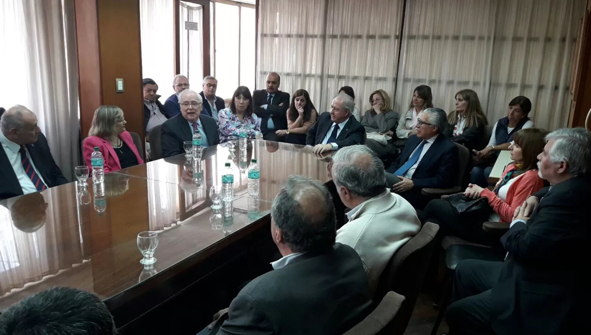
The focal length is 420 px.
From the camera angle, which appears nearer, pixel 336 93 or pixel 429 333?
pixel 429 333

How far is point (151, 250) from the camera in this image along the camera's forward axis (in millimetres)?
1614

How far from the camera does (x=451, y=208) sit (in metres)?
2.78

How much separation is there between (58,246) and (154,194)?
74cm

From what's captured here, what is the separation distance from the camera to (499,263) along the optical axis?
2.27 meters

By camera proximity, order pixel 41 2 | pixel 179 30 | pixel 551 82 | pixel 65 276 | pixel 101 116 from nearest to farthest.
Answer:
pixel 65 276 → pixel 101 116 → pixel 41 2 → pixel 551 82 → pixel 179 30

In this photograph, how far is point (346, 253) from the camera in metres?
1.34

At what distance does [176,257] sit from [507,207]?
6.37 ft

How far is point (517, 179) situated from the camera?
255 cm

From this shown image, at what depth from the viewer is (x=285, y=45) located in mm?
6672

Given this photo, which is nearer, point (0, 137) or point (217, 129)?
point (0, 137)

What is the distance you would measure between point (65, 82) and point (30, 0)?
806 mm

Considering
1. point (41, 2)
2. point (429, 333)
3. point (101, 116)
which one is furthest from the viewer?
point (41, 2)

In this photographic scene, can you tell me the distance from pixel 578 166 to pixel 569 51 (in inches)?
155

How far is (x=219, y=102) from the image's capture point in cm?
561

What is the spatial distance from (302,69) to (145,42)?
2.31m

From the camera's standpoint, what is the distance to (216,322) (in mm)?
1418

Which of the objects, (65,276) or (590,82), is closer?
(65,276)

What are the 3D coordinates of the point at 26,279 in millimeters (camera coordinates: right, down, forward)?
(-923, 384, 1449)

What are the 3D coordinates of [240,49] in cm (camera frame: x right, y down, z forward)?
(-102, -220, 789)

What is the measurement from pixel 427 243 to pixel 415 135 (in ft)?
7.66

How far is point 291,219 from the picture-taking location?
1.34 m

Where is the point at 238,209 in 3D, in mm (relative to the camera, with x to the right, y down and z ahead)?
(-302, 219, 2230)
